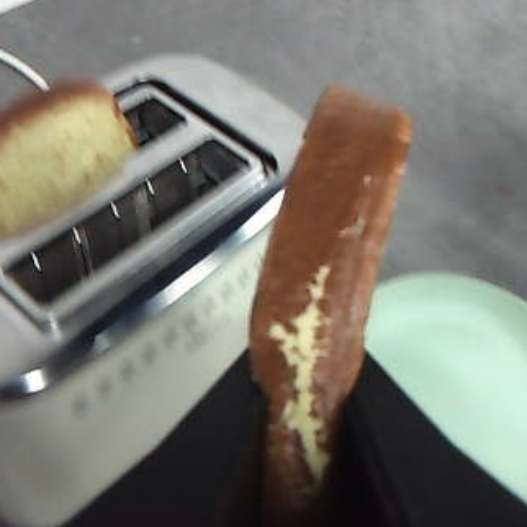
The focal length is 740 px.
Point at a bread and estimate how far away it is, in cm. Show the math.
Pixel: (51, 149)
Opposite edges: (2, 111), (65, 209)
Size in pixels = √((65 − 2)² + (209 − 111)²) = 117 px
Physical size ≈ 6.3 cm
Distance from the camera = focal length × physical size / size in pixels = 740 × 6.3 / 117 = 39.8 cm
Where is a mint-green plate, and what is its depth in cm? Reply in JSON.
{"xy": [491, 370], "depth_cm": 55.7}
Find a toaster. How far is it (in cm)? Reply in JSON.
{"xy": [48, 351], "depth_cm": 33.3}
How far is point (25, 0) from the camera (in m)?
0.84
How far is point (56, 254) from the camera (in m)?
0.39
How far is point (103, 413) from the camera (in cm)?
37.2
